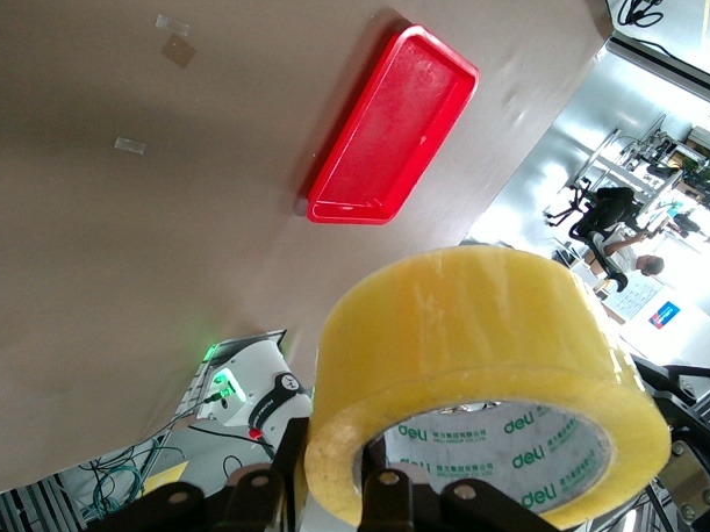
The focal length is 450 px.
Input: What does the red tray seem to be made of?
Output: Plastic
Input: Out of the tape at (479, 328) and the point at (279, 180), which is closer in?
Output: Pretty sure it's the tape at (479, 328).
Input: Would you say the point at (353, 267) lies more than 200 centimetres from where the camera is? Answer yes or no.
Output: no
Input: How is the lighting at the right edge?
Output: The background on the right is very bright and partly washed out.
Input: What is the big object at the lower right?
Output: It is a large roll of yellowish packing tape.
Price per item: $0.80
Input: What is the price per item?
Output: $0.80
